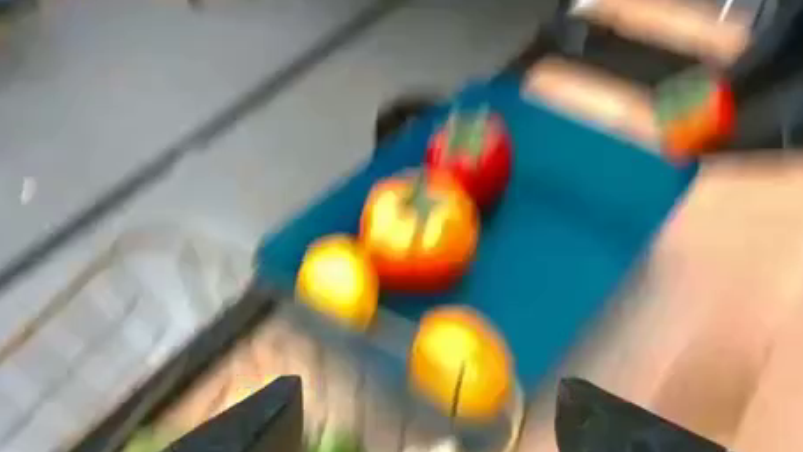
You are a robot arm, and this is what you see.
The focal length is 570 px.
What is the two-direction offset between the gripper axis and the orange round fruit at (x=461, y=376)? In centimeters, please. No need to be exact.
Shift 3 centimeters right and 9 centimeters down.
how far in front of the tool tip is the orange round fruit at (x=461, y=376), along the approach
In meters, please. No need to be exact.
Roughly 0.18 meters.
